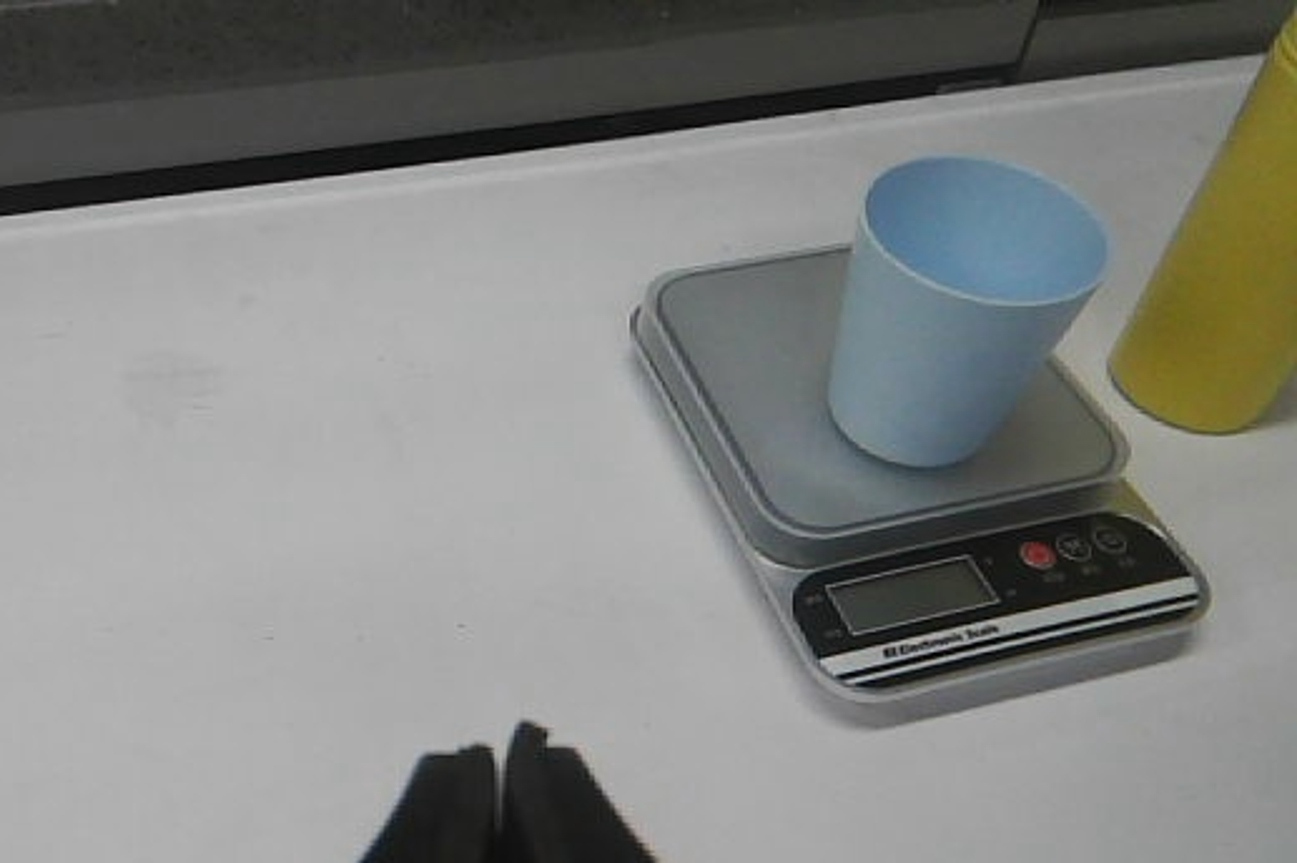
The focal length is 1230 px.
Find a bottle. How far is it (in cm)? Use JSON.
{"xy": [1205, 352], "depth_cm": 47.7}
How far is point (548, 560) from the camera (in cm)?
44.7
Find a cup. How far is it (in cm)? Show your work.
Location: (977, 257)
Opposite edges: (923, 464), (1003, 164)
Size in pixels = √((1003 − 923)² + (464 − 164)²) = 310 px
Physical size ≈ 10.0 cm
Distance from the camera = focal length × physical size ÷ size in pixels = 1230 × 10.0 ÷ 310 = 39.7 cm
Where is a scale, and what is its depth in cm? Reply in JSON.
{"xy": [1009, 570], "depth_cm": 42.4}
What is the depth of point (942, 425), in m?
0.41
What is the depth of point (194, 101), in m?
0.56
